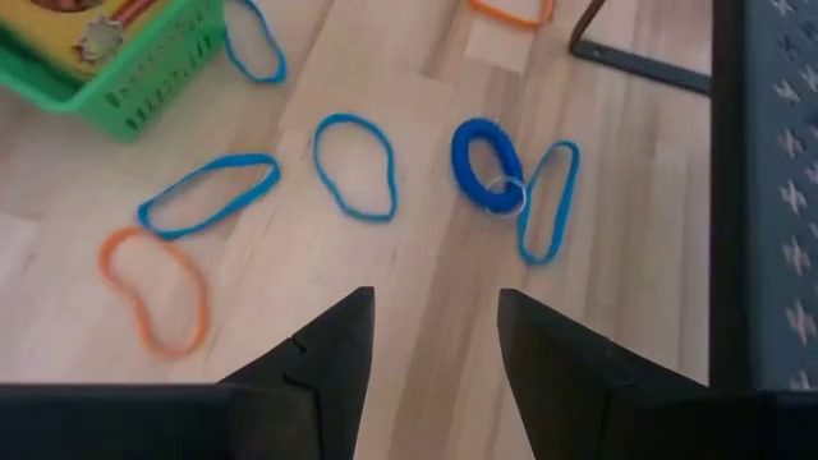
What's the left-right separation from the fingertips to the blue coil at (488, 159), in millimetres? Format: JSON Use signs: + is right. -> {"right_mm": 39}
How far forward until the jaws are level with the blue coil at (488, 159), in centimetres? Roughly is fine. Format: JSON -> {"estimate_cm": 15}
